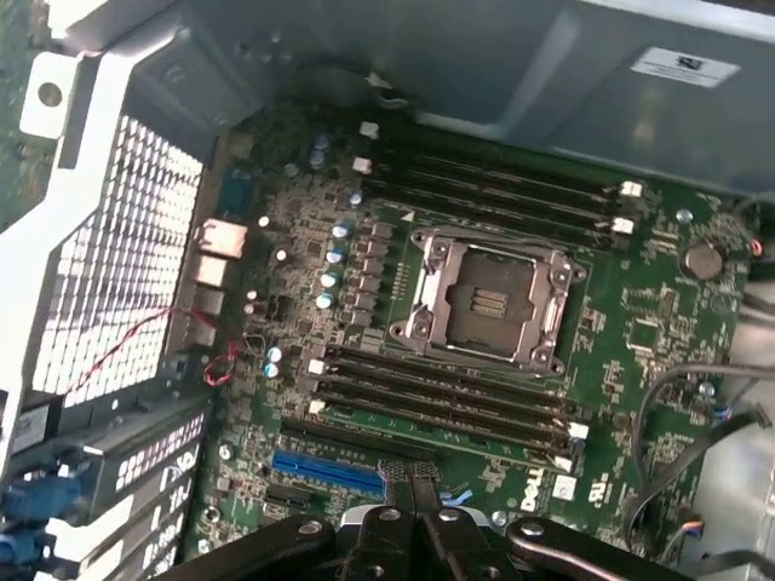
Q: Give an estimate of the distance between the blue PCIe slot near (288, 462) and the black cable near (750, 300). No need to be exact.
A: Best guess: 11 inches.
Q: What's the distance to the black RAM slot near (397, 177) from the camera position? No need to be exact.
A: The depth is 11 inches.
